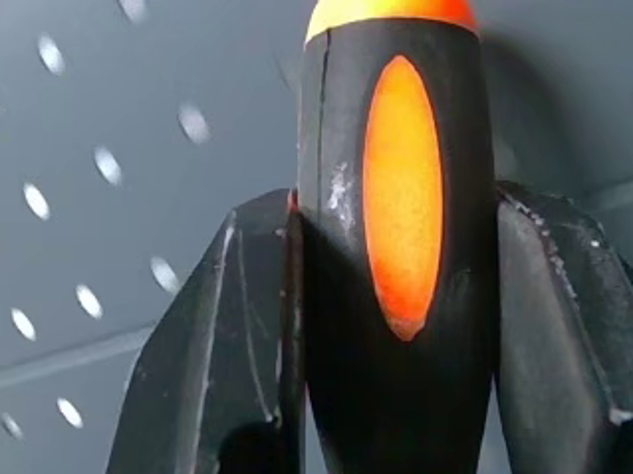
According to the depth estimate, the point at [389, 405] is 8.6 cm from the camera.
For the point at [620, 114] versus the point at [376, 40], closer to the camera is the point at [376, 40].
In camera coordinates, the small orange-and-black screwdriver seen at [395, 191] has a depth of 8.7 cm.
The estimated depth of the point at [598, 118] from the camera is 12.2 cm.
